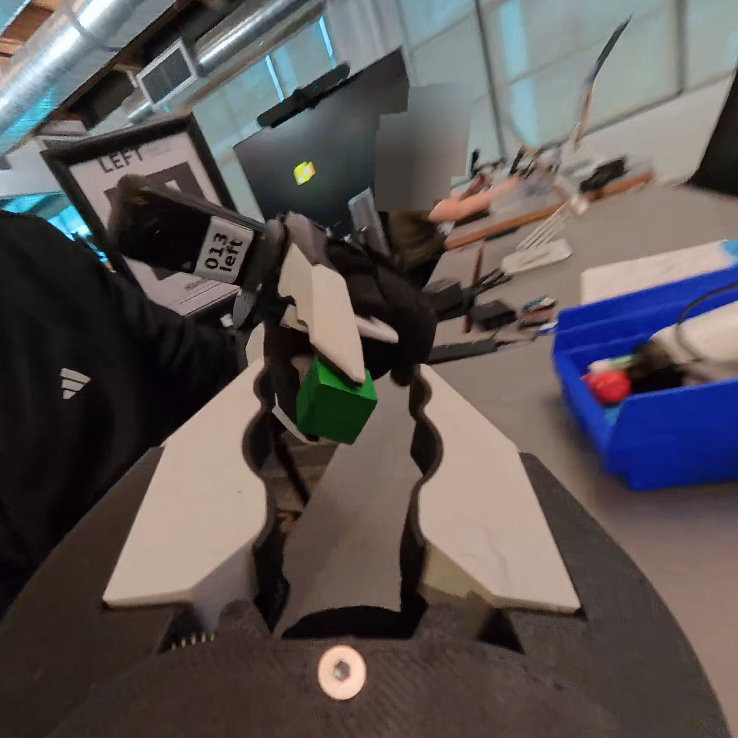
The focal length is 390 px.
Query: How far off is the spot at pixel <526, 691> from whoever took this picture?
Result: Estimated at 1.8 inches.
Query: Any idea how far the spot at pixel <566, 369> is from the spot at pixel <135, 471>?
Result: About 18.5 inches, straight-line.
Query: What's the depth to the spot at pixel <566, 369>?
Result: Looks like 18.2 inches.
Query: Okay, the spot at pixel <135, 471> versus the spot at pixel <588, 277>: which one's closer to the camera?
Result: The spot at pixel <135, 471>, I think.
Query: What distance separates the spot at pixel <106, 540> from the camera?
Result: Its depth is about 2.5 inches.
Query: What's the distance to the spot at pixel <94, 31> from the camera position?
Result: Looks like 116.6 inches.
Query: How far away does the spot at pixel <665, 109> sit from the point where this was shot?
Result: It's about 160.5 inches away.
